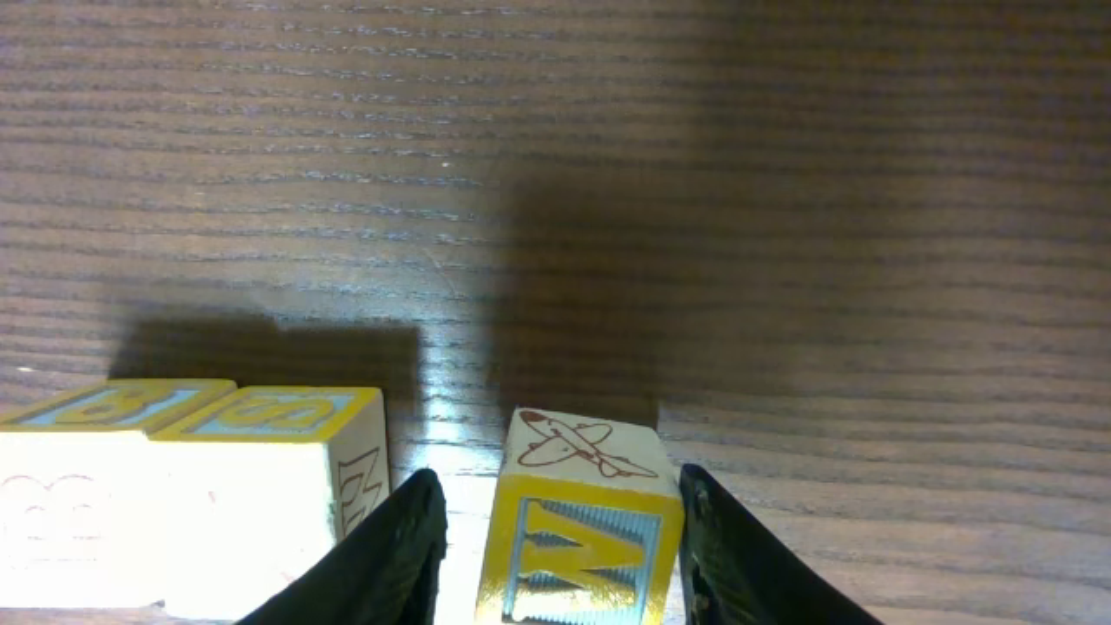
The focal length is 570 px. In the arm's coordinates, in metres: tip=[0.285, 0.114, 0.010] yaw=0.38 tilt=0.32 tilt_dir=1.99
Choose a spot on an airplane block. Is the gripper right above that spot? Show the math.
Airplane block: at (78, 474)
Where the gripper would land: (549, 517)
Offset right in the picture ≈ -0.074 m
Offset up in the picture ≈ 0.010 m
Picture right, in the arm's axes = (cos(yaw), sin(yaw)) = (cos(0.38), sin(0.38)) = (0.929, 0.371)
Picture up, in the arm's axes = (-sin(yaw), cos(yaw)) = (-0.371, 0.929)
Move = offset right × picture right + offset up × picture up = -0.074 × (0.929, 0.371) + 0.010 × (-0.371, 0.929) = (-0.072, -0.018) m
Target = tip + move = (0.285, 0.114) + (-0.072, -0.018) = (0.213, 0.096) m
Length of the move = √((-0.072)² + (-0.018)²) = 0.074 m
Lined up (within 0.02 m)? 0.074 ≥ 0.02, so no
